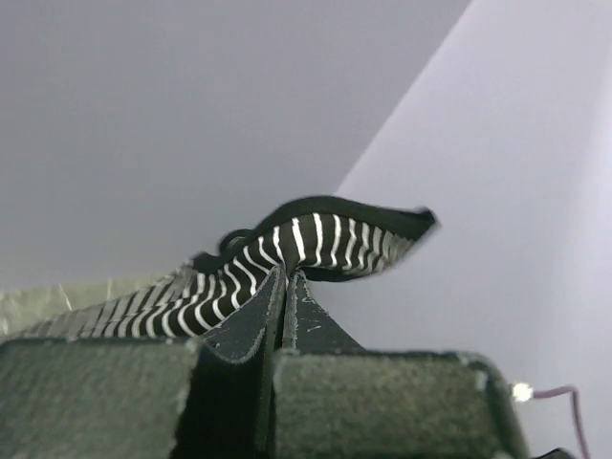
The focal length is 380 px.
If I'm looking through this camera, how far away is the spot at x=526, y=226?
68.3 cm.
Does the spot at x=424, y=200 appear deeper in the image than the spot at x=585, y=371? Yes or no?
Yes.
I need to know which is nearer the camera, the spot at x=482, y=73 or the spot at x=341, y=321.
The spot at x=482, y=73.
What's the length of the vector from the spot at x=341, y=321 to the spot at x=482, y=73?
65.7 cm.
Tell me how far into the scene the spot at x=417, y=53 sits, measured from the camera.
76.9 cm.
Could you estimate how far the spot at x=63, y=258 is from the camera?
68.4 cm.
Let me check the distance from the spot at x=585, y=371 to the spot at x=417, y=53.
66.7 cm.
How far apart are the spot at x=526, y=226 and the spot at x=63, y=258 in real space, point to point?
85.5 cm.
